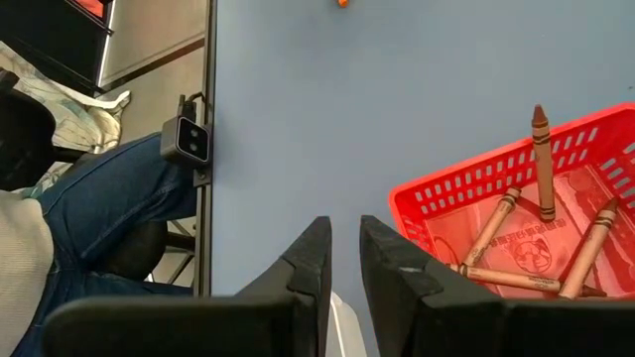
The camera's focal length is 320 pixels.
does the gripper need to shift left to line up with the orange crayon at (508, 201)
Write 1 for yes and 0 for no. 0
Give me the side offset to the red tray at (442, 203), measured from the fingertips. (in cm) 8.5cm to the right
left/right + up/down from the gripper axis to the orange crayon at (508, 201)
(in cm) 12.9cm to the right and 4.3cm down
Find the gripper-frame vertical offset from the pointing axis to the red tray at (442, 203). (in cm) 4.9cm down
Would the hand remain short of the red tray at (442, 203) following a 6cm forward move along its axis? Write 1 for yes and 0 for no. 1
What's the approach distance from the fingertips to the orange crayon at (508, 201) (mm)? 115mm
